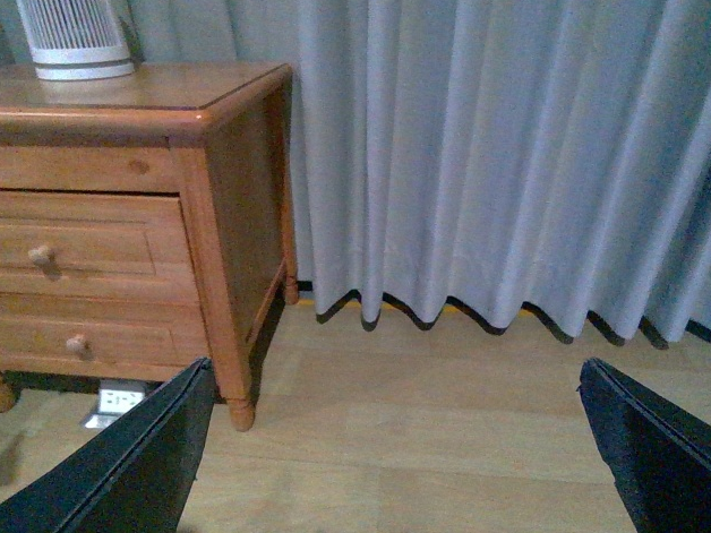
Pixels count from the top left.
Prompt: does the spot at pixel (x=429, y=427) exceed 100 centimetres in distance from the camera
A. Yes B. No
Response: B.

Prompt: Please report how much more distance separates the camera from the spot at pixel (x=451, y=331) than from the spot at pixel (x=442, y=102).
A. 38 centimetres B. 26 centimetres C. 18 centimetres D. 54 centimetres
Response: C.

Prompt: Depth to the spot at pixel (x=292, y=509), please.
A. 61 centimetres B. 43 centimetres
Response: A.

